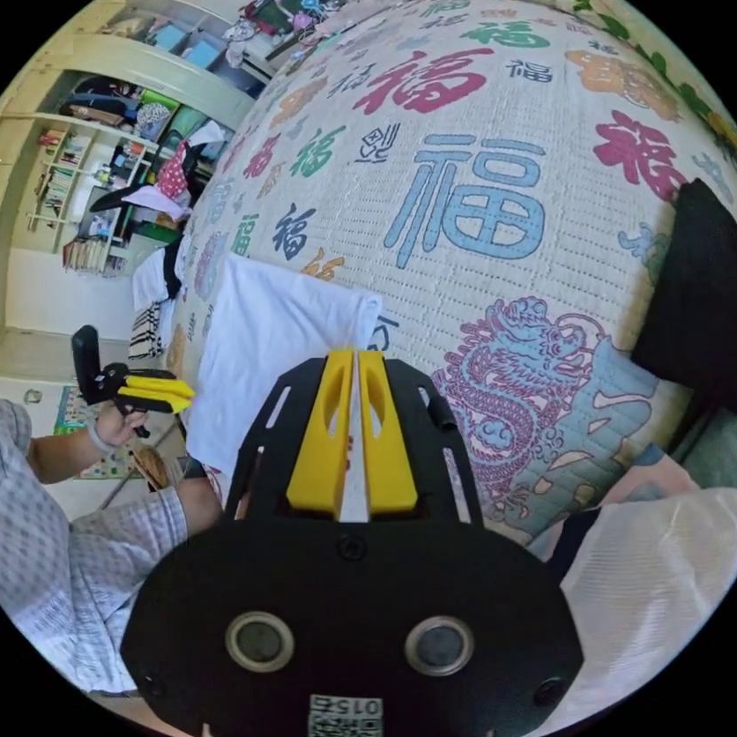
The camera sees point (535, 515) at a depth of 13 centimetres.
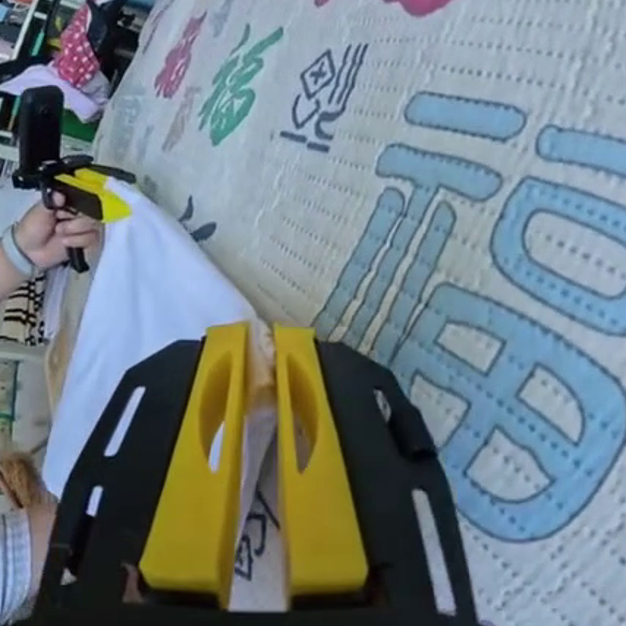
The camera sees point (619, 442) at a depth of 8 centimetres.
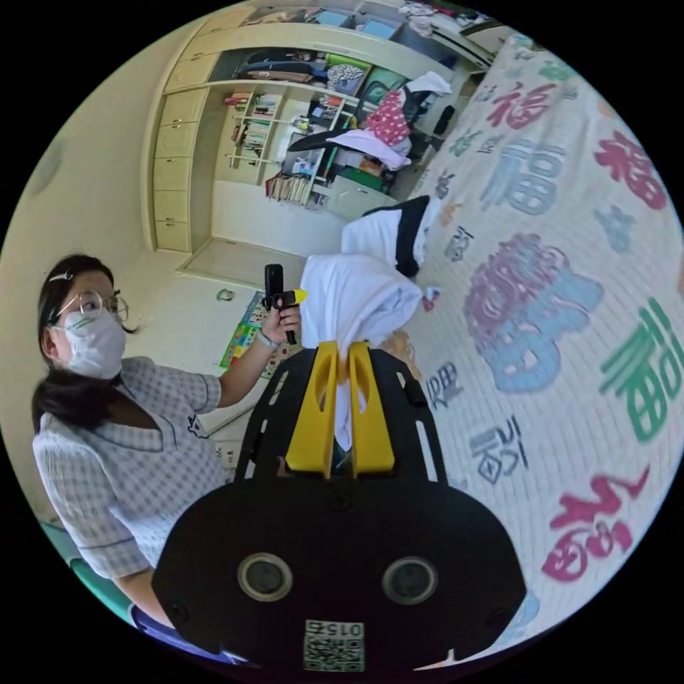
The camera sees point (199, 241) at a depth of 187 centimetres.
